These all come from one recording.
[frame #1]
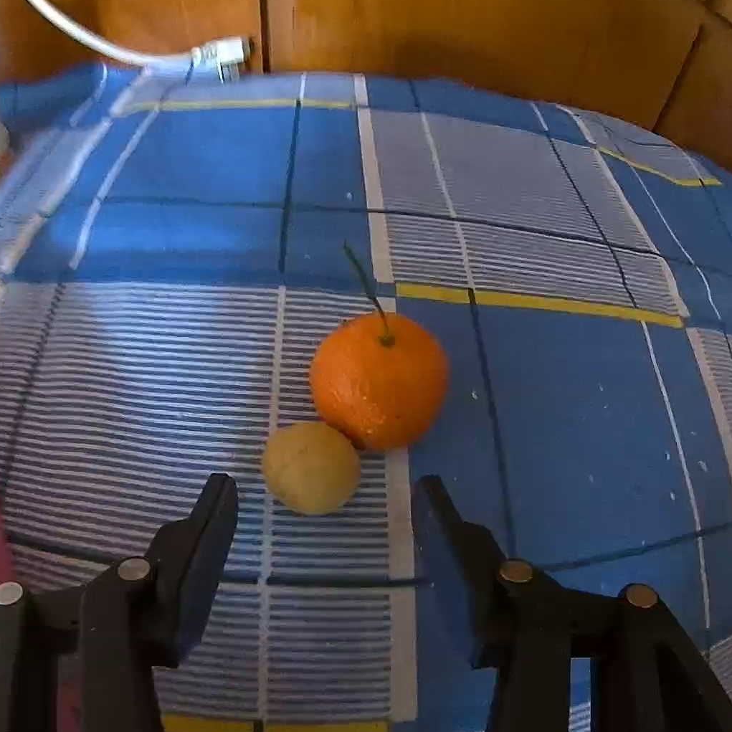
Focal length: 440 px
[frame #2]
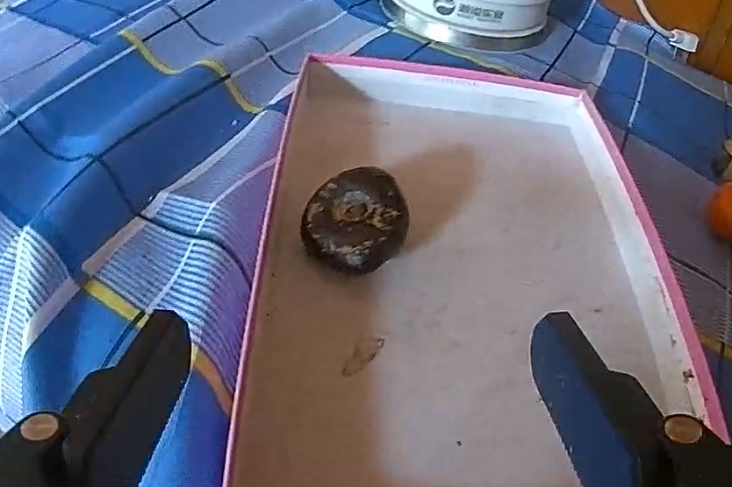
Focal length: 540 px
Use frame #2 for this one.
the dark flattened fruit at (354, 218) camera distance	233 mm
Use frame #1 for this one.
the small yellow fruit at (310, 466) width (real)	27 mm
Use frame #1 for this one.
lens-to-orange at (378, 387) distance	118 mm
